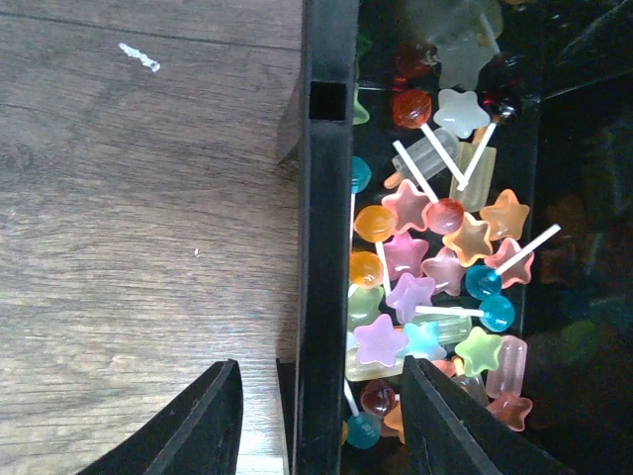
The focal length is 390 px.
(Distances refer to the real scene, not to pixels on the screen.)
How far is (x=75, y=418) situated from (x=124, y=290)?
0.177 ft

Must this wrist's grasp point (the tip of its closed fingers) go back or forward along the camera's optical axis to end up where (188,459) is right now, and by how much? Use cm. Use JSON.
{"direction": "back", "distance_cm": 3.7}

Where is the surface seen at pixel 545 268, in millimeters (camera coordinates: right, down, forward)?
(91, 11, 156)

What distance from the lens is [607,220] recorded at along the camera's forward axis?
0.132 m

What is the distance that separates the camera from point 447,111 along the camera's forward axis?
0.149 metres

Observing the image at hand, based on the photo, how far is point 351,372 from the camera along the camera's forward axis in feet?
0.497

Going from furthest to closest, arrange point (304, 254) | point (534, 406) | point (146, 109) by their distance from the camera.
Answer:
point (534, 406)
point (146, 109)
point (304, 254)

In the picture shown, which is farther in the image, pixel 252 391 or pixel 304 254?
pixel 252 391

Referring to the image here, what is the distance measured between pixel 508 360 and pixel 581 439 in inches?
1.42

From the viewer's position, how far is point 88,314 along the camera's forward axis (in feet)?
0.473

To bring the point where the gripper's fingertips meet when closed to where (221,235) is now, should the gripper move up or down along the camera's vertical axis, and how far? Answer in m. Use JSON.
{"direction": "up", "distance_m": 0.037}

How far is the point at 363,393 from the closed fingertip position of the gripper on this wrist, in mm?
67

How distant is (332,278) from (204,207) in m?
0.087

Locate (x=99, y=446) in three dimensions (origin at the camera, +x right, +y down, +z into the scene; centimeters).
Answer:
(-8.7, 8.1, 15.1)

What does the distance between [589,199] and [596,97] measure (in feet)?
0.117

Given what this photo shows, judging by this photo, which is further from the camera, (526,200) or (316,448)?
(526,200)

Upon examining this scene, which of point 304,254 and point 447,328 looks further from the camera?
point 447,328

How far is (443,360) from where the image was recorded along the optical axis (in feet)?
0.529

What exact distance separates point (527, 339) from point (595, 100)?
0.317 feet

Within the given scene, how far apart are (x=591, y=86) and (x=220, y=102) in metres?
0.134

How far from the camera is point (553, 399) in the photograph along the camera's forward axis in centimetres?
15.1

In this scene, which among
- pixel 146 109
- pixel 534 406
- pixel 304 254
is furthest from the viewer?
pixel 534 406

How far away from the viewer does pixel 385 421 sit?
0.508 ft

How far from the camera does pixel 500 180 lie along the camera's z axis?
158 mm

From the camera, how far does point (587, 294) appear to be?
0.139 metres

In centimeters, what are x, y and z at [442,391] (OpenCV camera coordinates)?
(2.4, 2.9, 7.4)

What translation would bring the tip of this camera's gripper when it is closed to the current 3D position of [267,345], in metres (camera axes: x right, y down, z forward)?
(-0.022, 0.008, 0.062)
